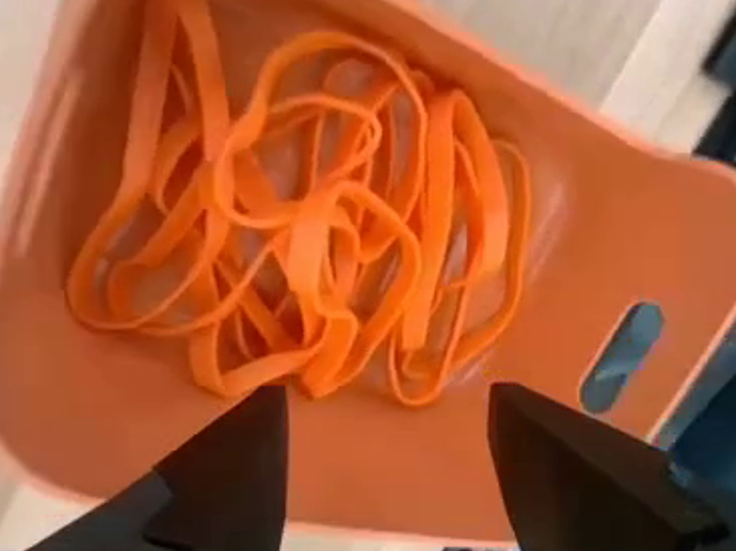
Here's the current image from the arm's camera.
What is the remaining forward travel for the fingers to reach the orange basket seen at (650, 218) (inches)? 2.6
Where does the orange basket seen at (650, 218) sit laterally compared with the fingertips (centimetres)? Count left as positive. -7.1
